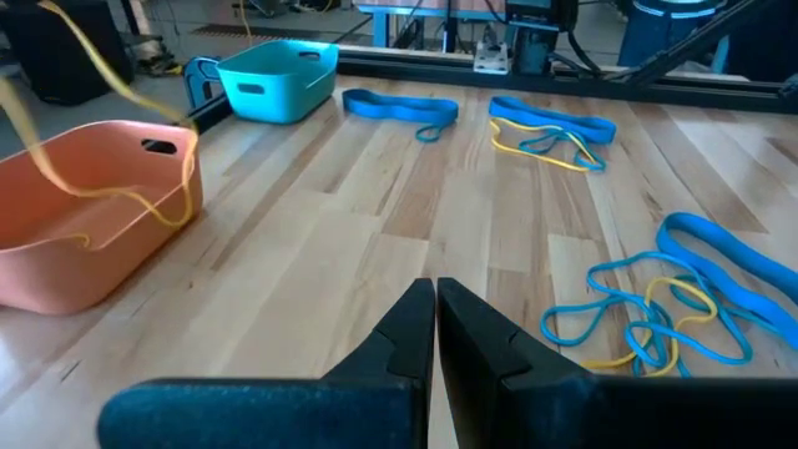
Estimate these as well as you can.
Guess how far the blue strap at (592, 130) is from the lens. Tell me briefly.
Looks like 44.2 centimeters.
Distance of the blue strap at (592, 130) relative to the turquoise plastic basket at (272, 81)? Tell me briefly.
approx 35.1 centimeters
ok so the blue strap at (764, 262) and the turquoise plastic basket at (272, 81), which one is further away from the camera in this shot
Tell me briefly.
The turquoise plastic basket, I'd say.
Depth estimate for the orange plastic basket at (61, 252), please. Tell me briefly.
20.9 centimeters from the camera.
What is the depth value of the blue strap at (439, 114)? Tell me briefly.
46.9 centimeters.
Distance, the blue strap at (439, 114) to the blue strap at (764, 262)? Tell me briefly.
Close to 32.3 centimeters.
